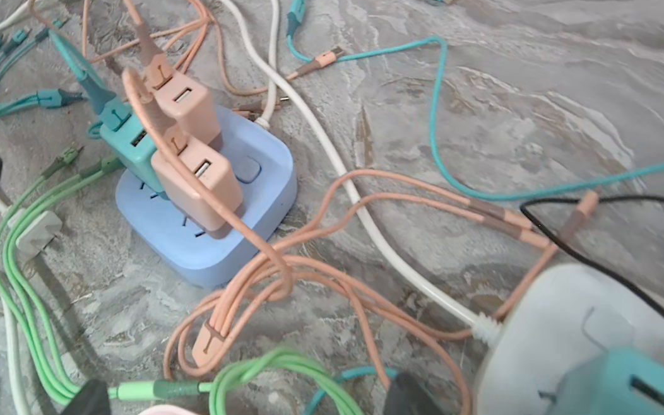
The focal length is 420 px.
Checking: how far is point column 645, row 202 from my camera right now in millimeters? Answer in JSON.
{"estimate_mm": 275}

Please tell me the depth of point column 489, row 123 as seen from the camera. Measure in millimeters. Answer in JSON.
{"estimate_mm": 303}

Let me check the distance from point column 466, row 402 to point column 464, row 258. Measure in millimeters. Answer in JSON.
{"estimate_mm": 70}

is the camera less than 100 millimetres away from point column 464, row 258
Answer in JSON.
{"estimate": false}

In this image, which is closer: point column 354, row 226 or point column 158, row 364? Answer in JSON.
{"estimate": "point column 158, row 364"}

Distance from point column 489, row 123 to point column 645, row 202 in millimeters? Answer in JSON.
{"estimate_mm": 85}

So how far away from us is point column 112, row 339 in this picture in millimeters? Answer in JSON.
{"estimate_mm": 240}

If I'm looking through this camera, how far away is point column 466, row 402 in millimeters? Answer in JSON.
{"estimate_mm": 222}

